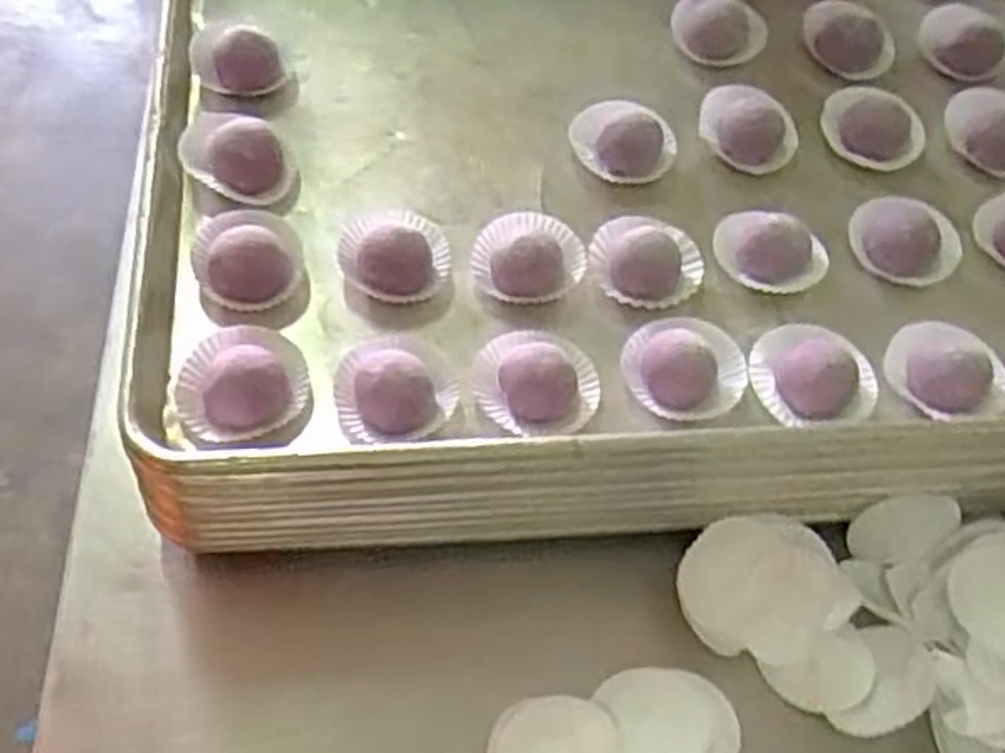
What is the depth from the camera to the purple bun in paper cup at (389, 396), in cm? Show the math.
Edges: (333, 390), (458, 390)
True span across the view ≈ 5.9 cm
Apparent span = 458 - 333 = 125 px
Focal length ≈ 990 px
Distance = focal length · true span / apparent span = 990 · 5.9 / 125 = 46.7 cm
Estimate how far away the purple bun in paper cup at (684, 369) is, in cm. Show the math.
Edges: (621, 370), (747, 370)
True span across the view ≈ 6.2 cm
Apparent span = 747 - 621 = 126 px
Distance = focal length · true span / apparent span = 990 · 6.2 / 126 = 48.7 cm
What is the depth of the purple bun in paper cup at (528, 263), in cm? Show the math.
Edges: (470, 262), (587, 262)
True span across the view ≈ 6.0 cm
Apparent span = 587 - 470 = 117 px
Distance = focal length · true span / apparent span = 990 · 6.0 / 117 = 50.8 cm
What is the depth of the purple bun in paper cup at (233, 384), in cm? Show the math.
Edges: (174, 385), (310, 385)
True span across the view ≈ 6.3 cm
Apparent span = 310 - 174 = 136 px
Distance = focal length · true span / apparent span = 990 · 6.3 / 136 = 45.9 cm
